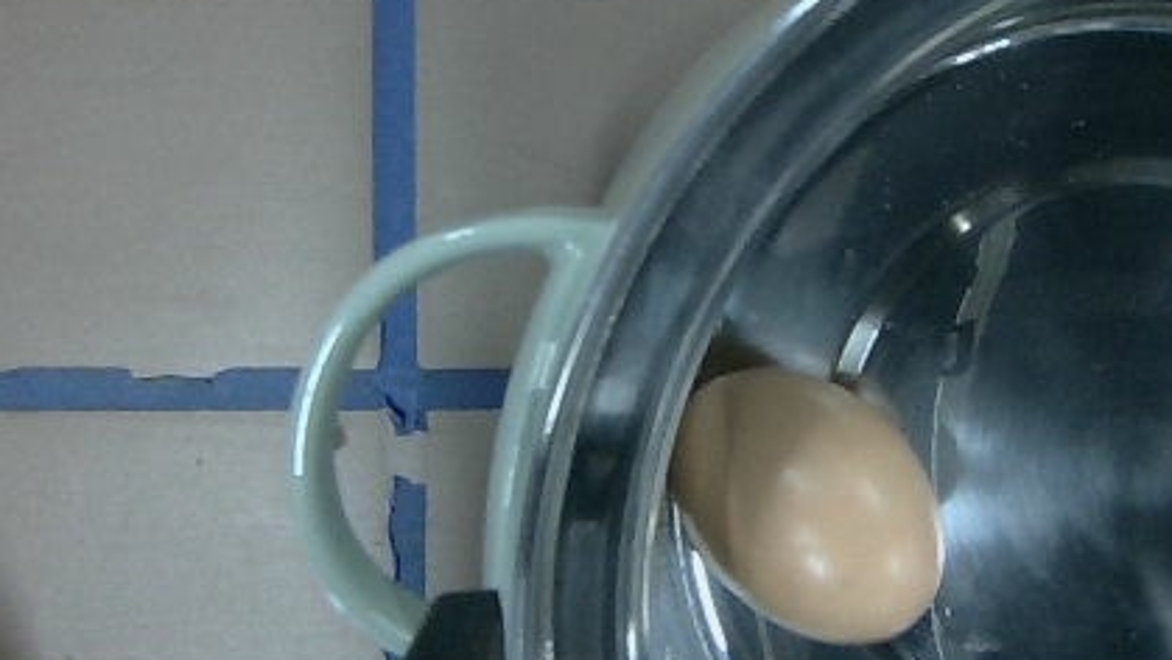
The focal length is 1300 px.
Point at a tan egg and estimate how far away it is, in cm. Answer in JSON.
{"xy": [801, 488], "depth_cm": 23.7}
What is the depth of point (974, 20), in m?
0.190
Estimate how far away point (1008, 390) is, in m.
0.278
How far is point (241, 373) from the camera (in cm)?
30.6
